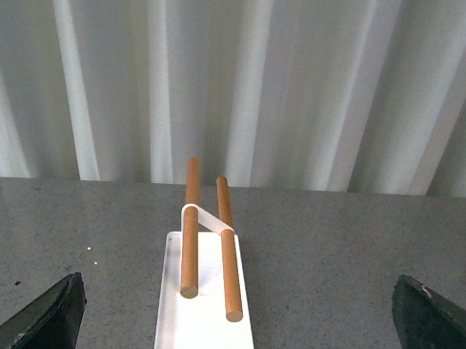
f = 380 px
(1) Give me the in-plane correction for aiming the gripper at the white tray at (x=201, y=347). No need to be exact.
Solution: Left: 6 mm, then down: 262 mm
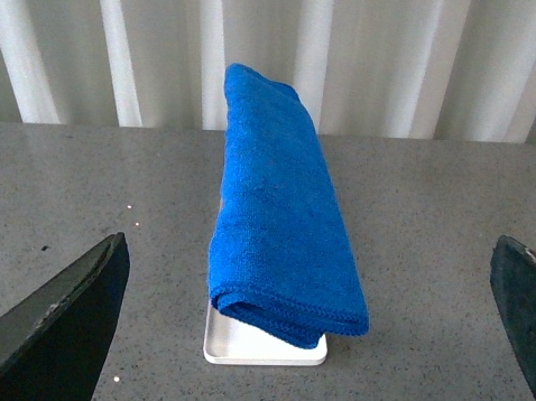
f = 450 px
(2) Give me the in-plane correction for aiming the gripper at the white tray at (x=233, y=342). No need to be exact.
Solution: Left: 35 mm, then down: 264 mm
